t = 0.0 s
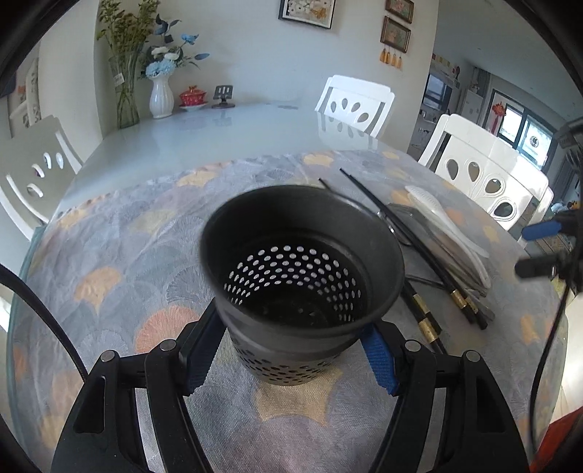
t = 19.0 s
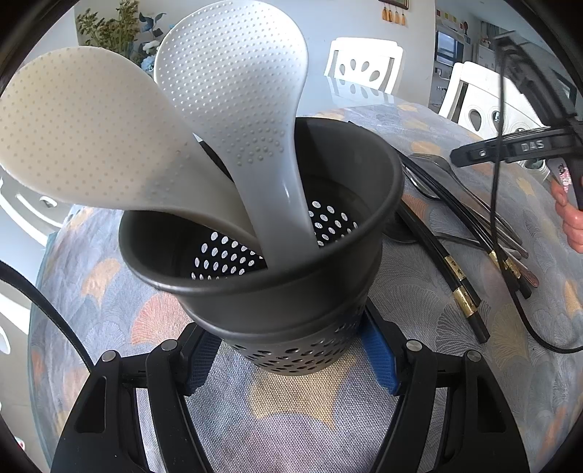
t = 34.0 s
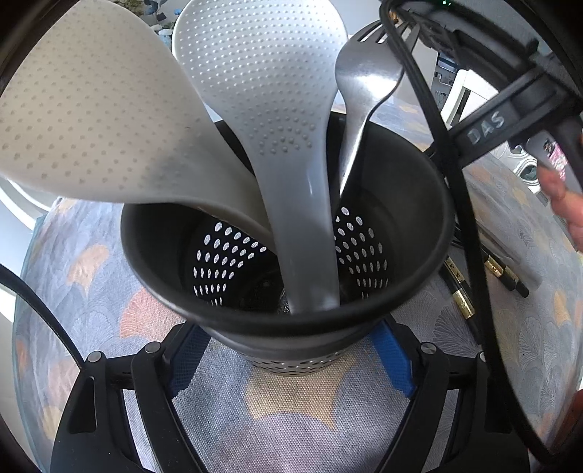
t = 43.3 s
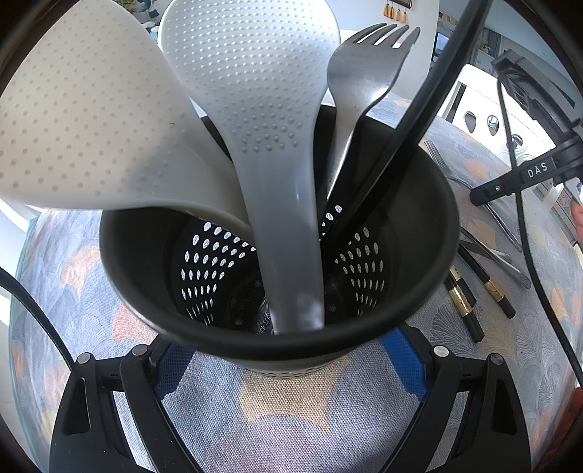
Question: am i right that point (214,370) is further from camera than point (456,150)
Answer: Nope

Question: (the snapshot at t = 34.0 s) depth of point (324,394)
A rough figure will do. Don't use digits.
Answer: Eighty-three millimetres

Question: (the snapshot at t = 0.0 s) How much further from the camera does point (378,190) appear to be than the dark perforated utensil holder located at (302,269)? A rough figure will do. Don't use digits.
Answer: One hundred eighty millimetres

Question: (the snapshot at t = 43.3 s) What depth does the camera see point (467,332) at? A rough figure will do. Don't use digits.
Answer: Ninety millimetres

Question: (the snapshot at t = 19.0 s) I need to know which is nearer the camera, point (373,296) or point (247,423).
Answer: Point (247,423)

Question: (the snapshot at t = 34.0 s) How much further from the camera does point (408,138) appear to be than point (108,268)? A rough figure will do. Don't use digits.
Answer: One hundred twelve millimetres

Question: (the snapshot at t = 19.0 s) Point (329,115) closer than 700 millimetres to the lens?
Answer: Yep

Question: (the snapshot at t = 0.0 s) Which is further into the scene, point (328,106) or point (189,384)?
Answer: Point (328,106)

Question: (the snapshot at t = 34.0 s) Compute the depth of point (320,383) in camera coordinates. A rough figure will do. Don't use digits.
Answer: Eighty-six millimetres

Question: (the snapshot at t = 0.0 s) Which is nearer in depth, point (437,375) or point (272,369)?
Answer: Point (437,375)

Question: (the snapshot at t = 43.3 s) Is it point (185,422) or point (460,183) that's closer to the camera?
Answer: Point (185,422)

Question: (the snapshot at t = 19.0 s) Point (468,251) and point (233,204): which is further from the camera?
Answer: Point (468,251)

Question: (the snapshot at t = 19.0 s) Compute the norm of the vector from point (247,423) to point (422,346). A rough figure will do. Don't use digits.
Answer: Eighty-nine millimetres

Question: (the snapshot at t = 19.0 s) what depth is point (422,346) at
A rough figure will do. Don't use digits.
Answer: Sixty-nine millimetres

